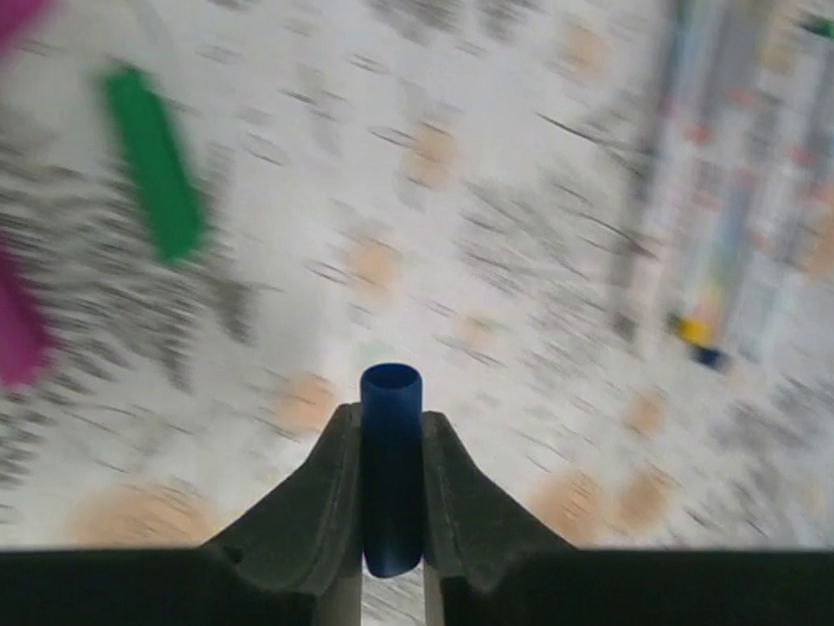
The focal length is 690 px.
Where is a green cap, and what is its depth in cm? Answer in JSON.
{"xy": [153, 151], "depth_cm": 14.8}
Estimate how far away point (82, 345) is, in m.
0.158
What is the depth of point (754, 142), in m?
0.246
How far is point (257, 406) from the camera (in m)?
0.183
